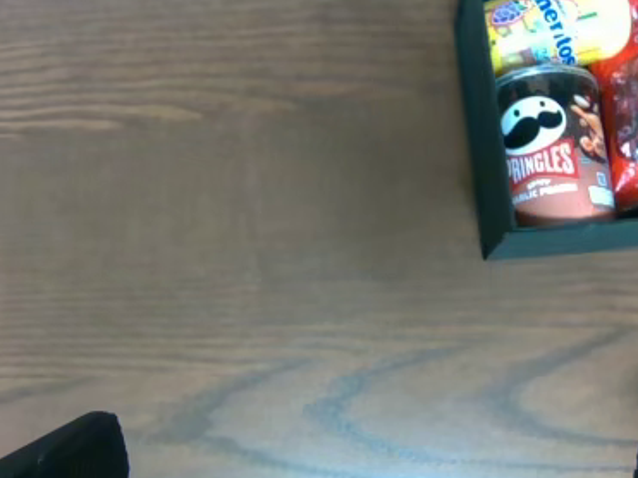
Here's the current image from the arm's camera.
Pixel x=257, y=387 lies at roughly 374 mm from the camera.
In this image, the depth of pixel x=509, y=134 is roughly 328 mm.
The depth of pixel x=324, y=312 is 379 mm.
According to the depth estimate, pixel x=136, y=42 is 446 mm from the camera.
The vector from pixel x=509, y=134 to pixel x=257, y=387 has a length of 228 mm.
